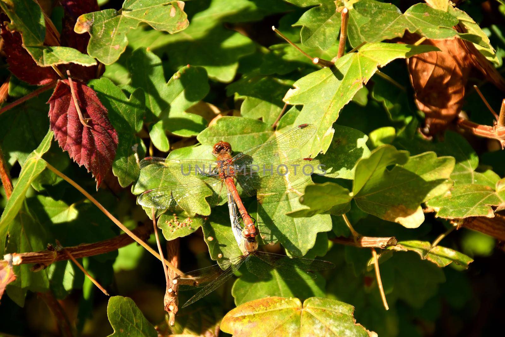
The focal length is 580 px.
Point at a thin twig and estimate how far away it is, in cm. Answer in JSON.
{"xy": [78, 249], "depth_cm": 19.6}
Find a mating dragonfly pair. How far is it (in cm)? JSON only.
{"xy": [248, 183], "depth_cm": 20.4}
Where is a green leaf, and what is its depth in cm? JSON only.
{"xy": [341, 85], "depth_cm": 18.5}
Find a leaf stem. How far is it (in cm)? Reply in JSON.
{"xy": [110, 216], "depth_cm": 19.0}
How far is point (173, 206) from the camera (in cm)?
18.9
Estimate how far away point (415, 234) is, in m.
0.223
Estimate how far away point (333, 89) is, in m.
0.186
